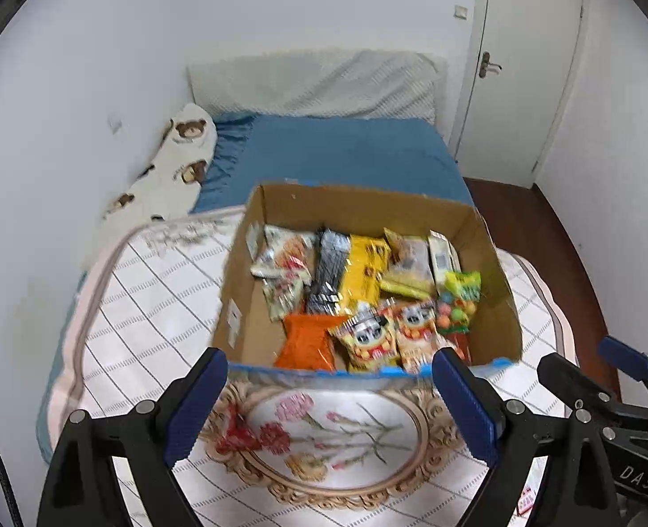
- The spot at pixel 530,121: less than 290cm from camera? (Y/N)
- Y
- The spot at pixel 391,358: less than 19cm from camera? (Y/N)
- N
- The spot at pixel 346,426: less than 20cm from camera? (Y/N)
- N
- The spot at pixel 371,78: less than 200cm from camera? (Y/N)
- Y
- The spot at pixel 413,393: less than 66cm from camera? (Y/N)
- Y
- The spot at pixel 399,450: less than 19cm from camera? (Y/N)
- N
